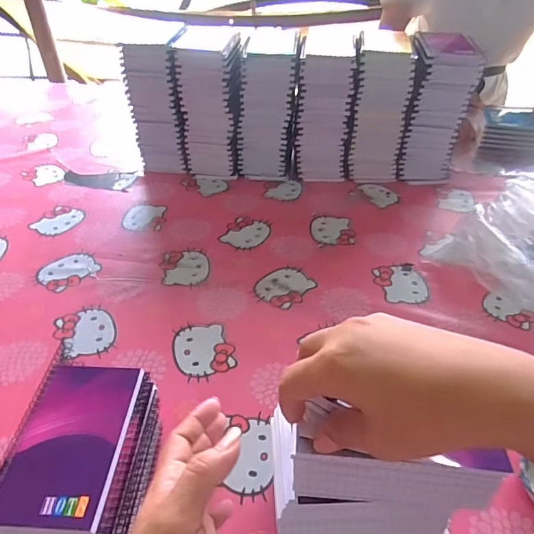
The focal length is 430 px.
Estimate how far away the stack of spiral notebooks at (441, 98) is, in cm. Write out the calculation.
Edge pixels: (449, 33), (434, 182)
True size ≈ 27.4 cm
Size in the image = √((449 − 434)² + (182 − 33)²) = 150 px
Depth = focal length × true size ÷ size in the image = 430 × 27.4 ÷ 150 = 78.5 cm
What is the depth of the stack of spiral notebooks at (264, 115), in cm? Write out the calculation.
Edge pixels: (271, 32), (263, 179)
True size ≈ 27.6 cm
Size in the image = √((271 − 263)² + (179 − 32)²) = 147 px
Depth = focal length × true size ÷ size in the image = 430 × 27.6 ÷ 147 = 80.7 cm
